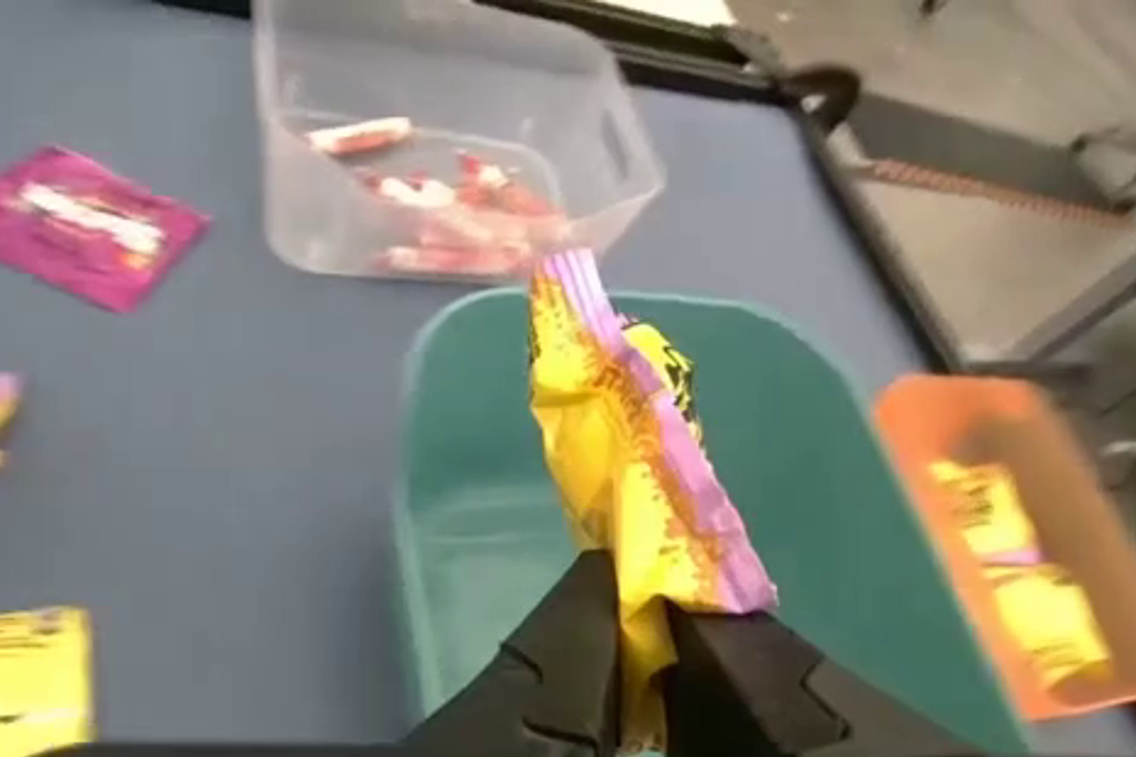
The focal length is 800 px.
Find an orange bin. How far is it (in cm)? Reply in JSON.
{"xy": [949, 418], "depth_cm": 47.6}
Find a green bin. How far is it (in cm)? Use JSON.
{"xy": [482, 538], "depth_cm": 35.1}
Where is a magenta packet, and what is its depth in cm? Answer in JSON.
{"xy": [64, 220], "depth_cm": 35.2}
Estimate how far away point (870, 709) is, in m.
0.065
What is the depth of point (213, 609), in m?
0.295
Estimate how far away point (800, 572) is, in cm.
34.0
